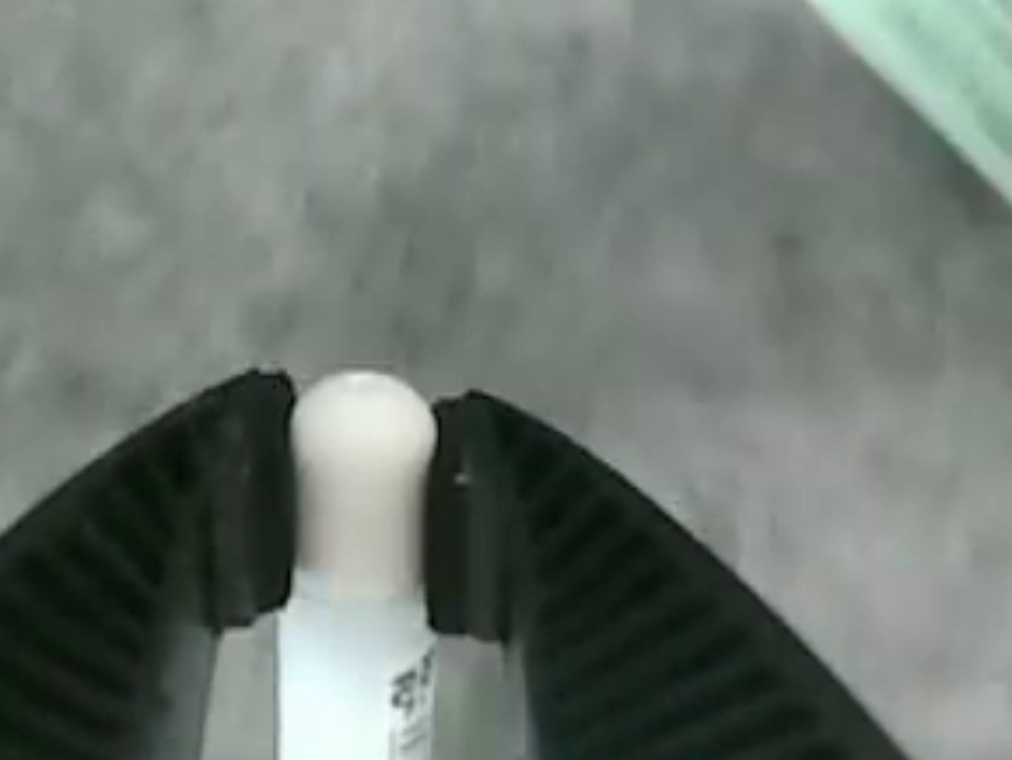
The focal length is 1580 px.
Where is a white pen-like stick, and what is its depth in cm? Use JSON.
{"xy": [351, 632], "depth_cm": 12.5}
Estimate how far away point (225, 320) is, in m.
0.13
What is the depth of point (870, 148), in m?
0.12
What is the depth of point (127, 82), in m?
0.12
